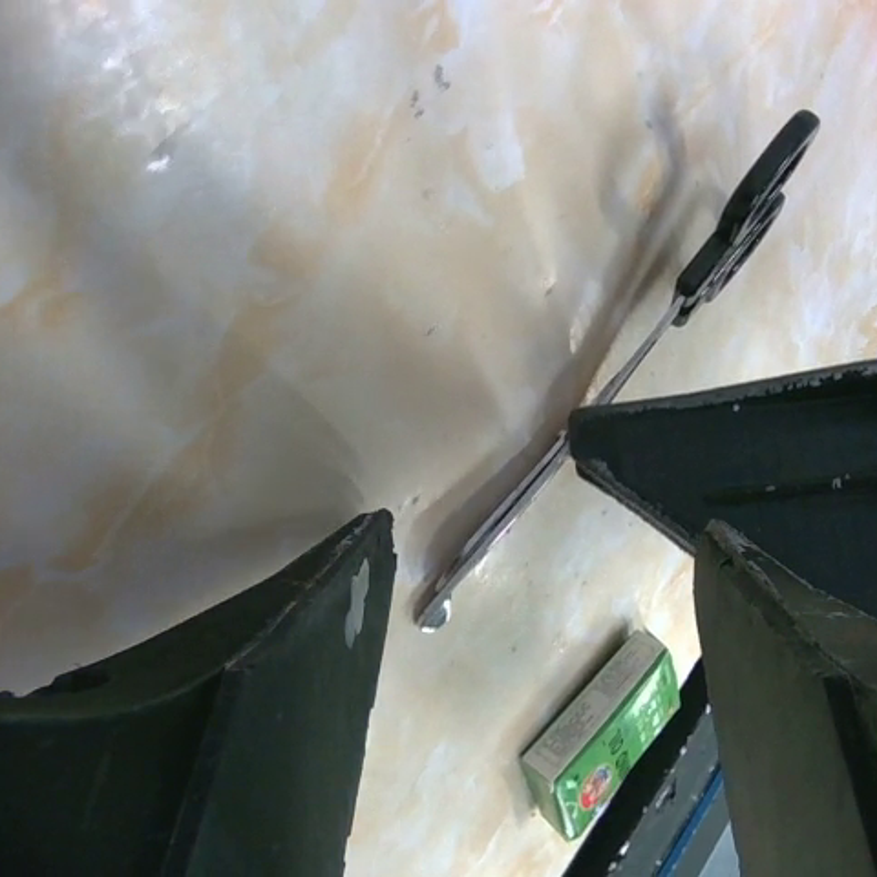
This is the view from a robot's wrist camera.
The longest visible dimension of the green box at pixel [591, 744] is 6 centimeters.
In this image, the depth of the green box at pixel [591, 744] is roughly 24 centimeters.
